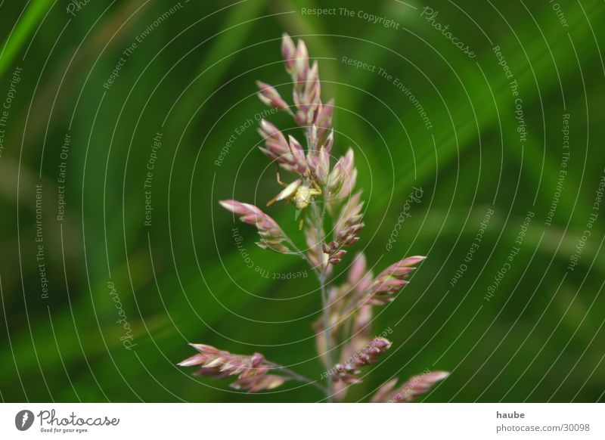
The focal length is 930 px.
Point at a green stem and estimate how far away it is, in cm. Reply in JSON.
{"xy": [325, 302], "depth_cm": 12.3}
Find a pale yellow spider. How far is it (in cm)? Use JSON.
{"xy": [297, 194], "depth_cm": 12.0}
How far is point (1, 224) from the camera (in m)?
0.155
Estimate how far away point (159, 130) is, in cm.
15.5
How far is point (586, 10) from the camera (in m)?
0.149
